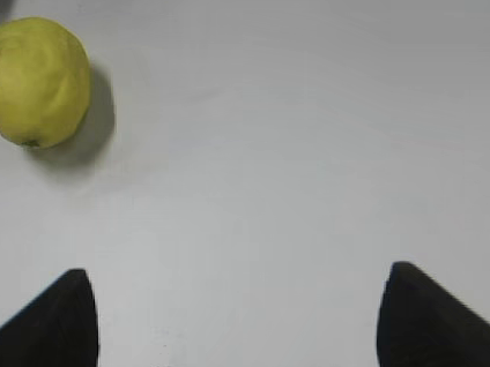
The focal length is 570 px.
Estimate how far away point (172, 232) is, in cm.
35.2
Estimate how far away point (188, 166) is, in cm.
36.9
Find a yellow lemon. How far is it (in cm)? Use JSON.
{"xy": [36, 80], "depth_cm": 33.4}
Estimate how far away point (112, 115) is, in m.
0.391
